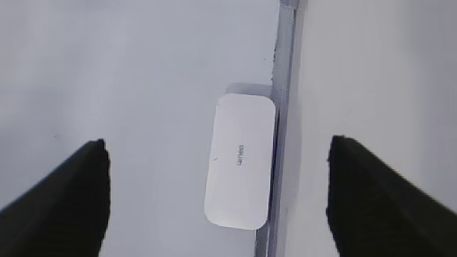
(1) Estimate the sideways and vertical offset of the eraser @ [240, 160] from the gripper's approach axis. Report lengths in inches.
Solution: 1.1 in right and 7.0 in down.
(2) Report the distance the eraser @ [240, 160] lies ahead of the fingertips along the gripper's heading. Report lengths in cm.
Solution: 24.9 cm.
